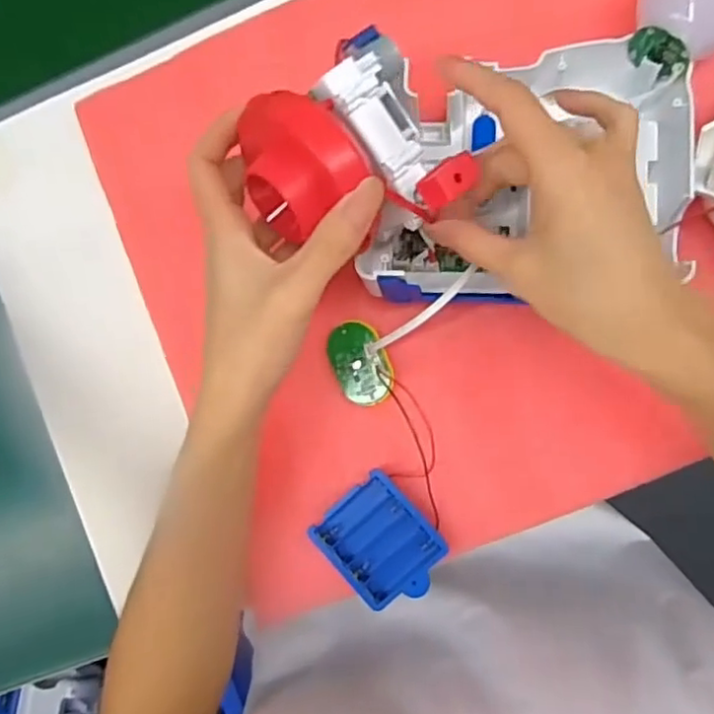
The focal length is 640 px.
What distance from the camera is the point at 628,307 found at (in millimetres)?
283

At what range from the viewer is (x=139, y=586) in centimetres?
36.4

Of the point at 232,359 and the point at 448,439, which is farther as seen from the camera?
the point at 448,439

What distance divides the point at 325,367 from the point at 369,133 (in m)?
0.15

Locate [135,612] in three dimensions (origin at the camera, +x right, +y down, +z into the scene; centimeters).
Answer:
(-12.7, 14.7, 36.1)

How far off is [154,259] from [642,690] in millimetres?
396

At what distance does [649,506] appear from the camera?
1.568 ft

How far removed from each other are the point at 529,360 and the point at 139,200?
0.937ft

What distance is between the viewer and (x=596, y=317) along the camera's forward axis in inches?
11.34

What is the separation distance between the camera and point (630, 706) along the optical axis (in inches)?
11.24

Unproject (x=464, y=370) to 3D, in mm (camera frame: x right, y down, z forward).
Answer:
(70, 9, 412)

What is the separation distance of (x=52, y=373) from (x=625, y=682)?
414 mm

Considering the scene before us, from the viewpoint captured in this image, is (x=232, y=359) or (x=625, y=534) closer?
(x=232, y=359)

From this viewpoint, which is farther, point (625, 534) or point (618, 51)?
point (625, 534)

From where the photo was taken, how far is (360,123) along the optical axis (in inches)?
12.56

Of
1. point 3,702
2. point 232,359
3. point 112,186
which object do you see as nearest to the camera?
point 232,359

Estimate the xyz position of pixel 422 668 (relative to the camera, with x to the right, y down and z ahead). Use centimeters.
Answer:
(4.0, 18.7, 36.9)

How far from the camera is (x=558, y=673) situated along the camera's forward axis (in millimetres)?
320

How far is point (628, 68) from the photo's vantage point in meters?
0.37

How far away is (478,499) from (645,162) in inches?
8.57

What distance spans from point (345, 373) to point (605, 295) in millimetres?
174

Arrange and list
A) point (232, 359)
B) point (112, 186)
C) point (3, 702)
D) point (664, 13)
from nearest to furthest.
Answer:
point (232, 359)
point (664, 13)
point (112, 186)
point (3, 702)

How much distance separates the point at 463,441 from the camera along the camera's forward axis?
41.0 centimetres
